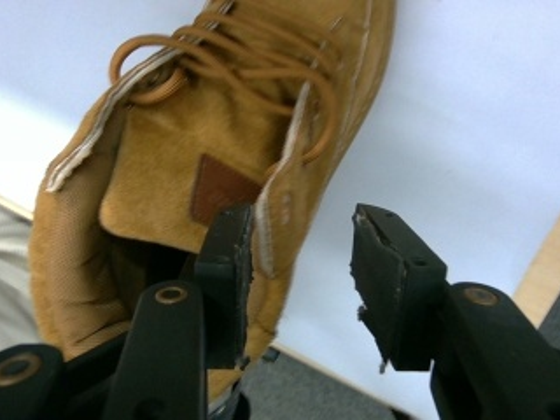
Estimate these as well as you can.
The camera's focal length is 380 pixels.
What's the camera's distance to the surface at 434,35? Answer: 24.5 centimetres
Please tell me the depth of the surface at 408,42 as seen from the camera. Answer: 24.7 centimetres
Work out how much farther the surface at 30,116 lies from the camera than the surface at 221,177 does. Answer: 11.3 centimetres
